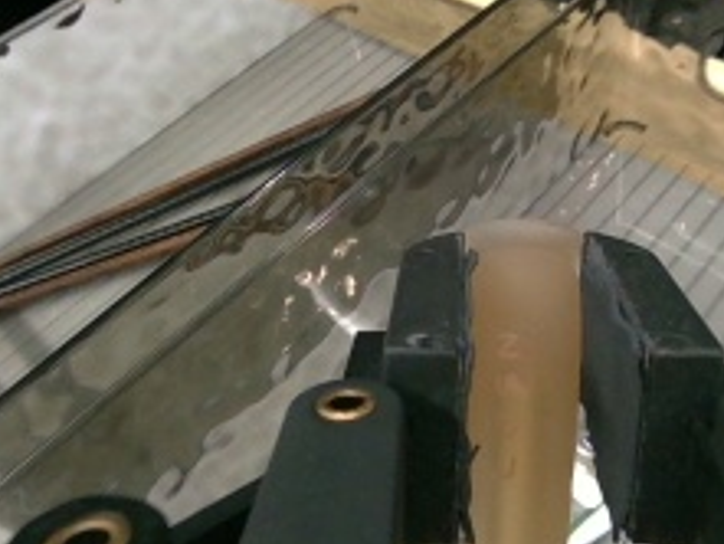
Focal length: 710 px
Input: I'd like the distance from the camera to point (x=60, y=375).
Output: 18.8 cm from the camera.
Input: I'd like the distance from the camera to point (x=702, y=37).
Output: 23.0 cm from the camera.
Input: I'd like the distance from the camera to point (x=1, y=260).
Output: 32.3 cm from the camera.
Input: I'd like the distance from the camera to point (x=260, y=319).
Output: 22.2 cm from the camera.
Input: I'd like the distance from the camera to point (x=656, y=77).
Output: 25.6 cm from the camera.
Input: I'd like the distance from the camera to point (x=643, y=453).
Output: 6.8 cm from the camera.
